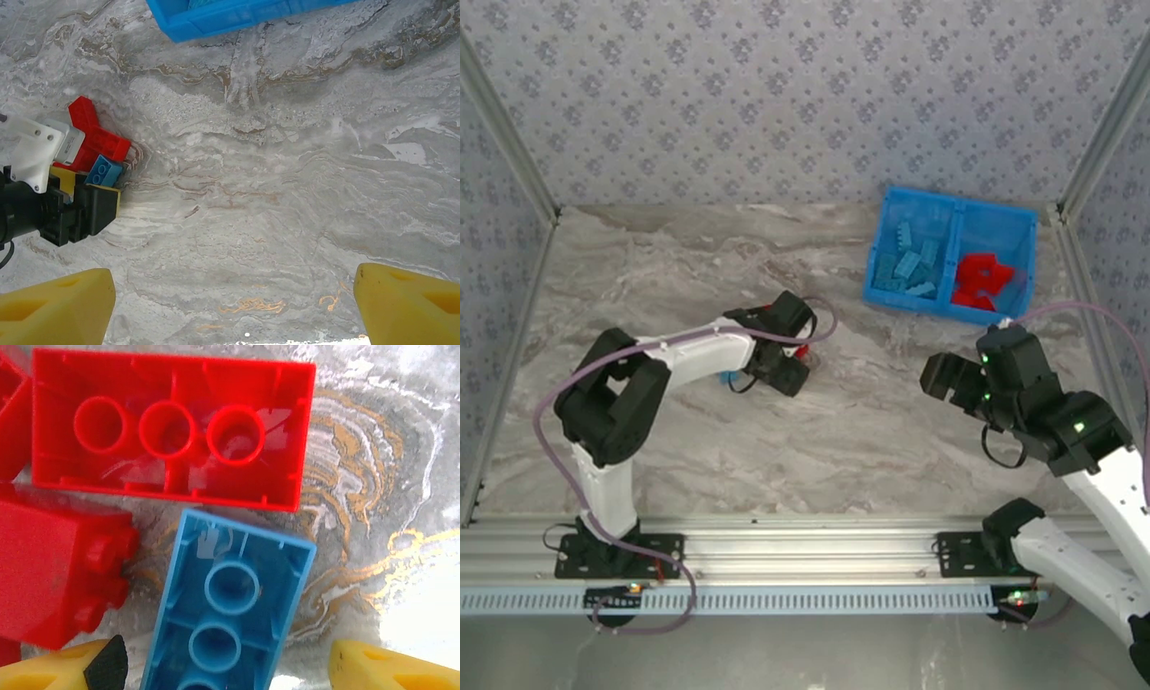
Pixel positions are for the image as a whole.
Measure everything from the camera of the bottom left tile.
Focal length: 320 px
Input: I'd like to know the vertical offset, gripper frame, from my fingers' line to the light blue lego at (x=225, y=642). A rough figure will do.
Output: 9 millimeters up.
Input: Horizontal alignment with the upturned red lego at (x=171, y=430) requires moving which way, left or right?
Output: Left.
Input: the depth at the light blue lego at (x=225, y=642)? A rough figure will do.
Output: Approx. 85 millimeters.
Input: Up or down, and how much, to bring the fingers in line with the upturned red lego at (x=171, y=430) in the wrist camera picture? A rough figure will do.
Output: 61 millimeters up.
